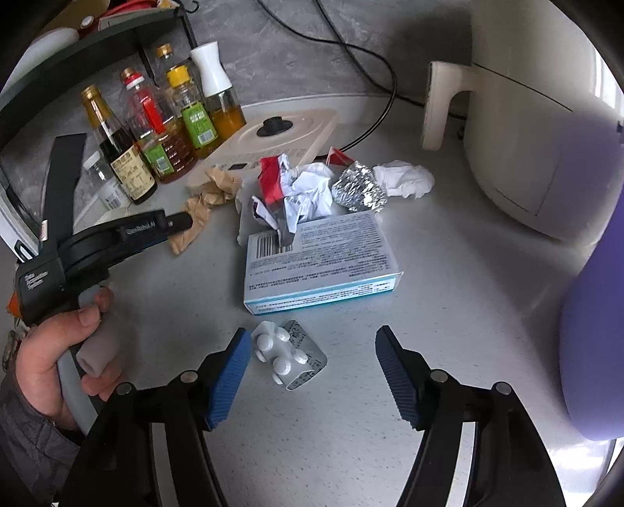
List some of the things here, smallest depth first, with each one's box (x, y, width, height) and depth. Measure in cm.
white medicine box: [244, 211, 158, 104]; 16.3 cm
crumpled white paper: [236, 157, 108, 89]; 18.1 cm
crumpled aluminum foil: [331, 161, 56, 51]; 18.5 cm
crumpled white paper: [373, 160, 61, 39]; 19.7 cm
crumpled brown paper: [169, 167, 72, 88]; 21.6 cm

